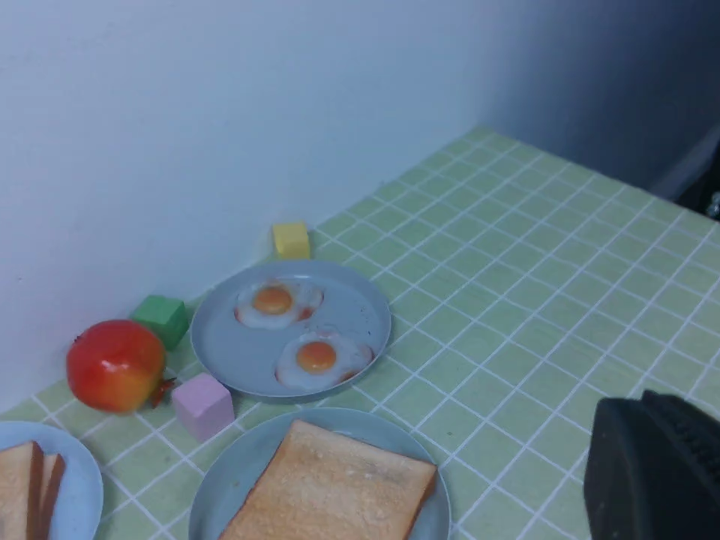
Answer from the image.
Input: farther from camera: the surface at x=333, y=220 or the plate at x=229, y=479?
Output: surface at x=333, y=220
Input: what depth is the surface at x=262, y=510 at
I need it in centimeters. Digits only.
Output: 44.9
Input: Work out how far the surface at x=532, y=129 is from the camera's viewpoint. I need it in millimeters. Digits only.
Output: 1114
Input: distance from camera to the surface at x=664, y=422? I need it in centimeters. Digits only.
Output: 10.3
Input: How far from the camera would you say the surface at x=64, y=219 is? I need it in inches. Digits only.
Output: 21.6
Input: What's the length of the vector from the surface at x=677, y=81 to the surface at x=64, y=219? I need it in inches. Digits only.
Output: 57.8
